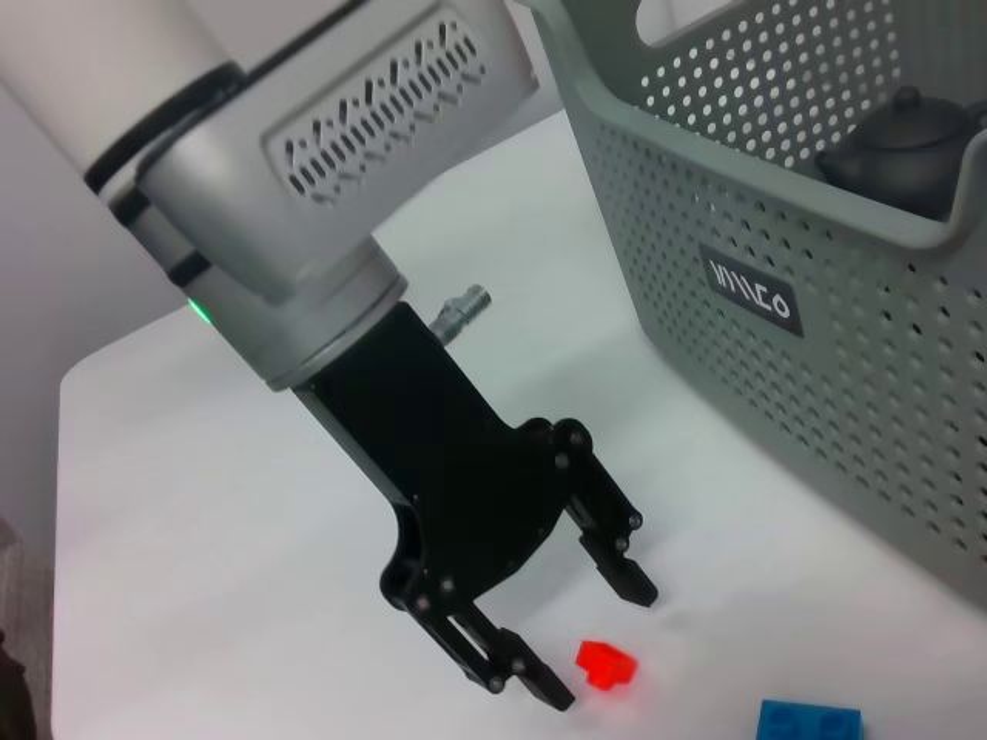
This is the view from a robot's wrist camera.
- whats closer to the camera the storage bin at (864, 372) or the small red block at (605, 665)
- The storage bin is nearer the lens.
